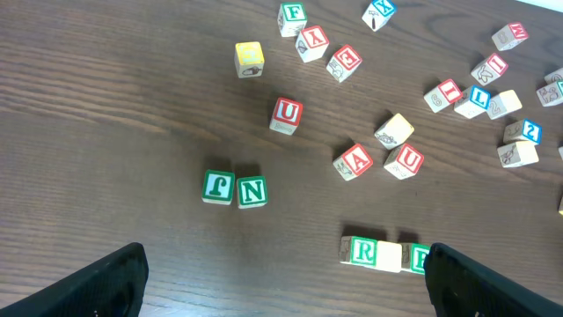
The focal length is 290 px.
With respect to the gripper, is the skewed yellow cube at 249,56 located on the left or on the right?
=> Left.
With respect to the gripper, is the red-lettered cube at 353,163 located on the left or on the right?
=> Right.
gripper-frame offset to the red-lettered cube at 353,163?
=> Right 0.081 m, down 0.078 m and forward 0.224 m.
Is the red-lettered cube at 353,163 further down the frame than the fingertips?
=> No.
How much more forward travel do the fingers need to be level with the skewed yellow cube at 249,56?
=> 0.289 m.
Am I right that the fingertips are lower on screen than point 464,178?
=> Yes.
